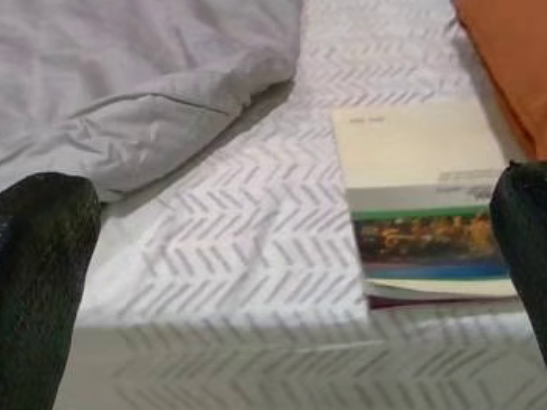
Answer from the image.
Looking at this photo, what's the depth of the surface at (529, 294)?

9.3 cm.

how far the surface at (157, 319) from the surface at (465, 362)

25.0 cm.

Say the depth of the surface at (264, 378).

54.2 cm.

How far from the camera would you say the surface at (16, 92) is?

76.8 cm.

Say whether the surface at (465, 362) is located less than 80 cm from the camera that shot this.

Yes.

How far is the surface at (285, 393) from where the picture was taken?

55.0 cm.

If I'm looking through this camera, how far away is the surface at (157, 319)?

52.3 cm.

